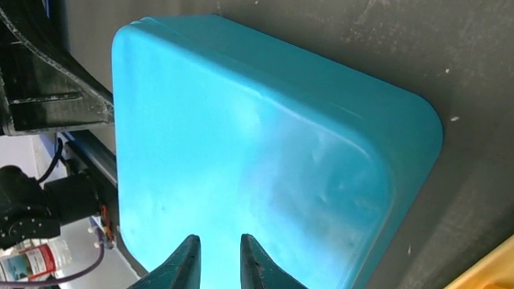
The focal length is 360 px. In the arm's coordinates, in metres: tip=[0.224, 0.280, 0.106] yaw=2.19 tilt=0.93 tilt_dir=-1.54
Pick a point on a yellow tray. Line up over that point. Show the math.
Yellow tray: at (500, 267)
Where the gripper would land: (269, 219)
Gap right in the picture ~ 0.082 m
Gap up in the picture ~ -0.012 m
Picture right, in the arm's axes = (cos(yaw), sin(yaw)) = (cos(2.19), sin(2.19)) = (-0.580, 0.814)
Picture up, in the arm's axes = (-sin(yaw), cos(yaw)) = (-0.814, -0.580)
Move = gap right * picture right + gap up * picture up = 0.082 * (-0.580, 0.814) + (-0.012) * (-0.814, -0.580) = (-0.038, 0.074) m
Target = tip + move = (0.224, 0.280) + (-0.038, 0.074) = (0.186, 0.354) m
Distance to move = sqrt((-0.038)**2 + 0.074**2) = 0.083 m
Lined up to begin with (within 0.02 m)? 0.083 >= 0.02, so no
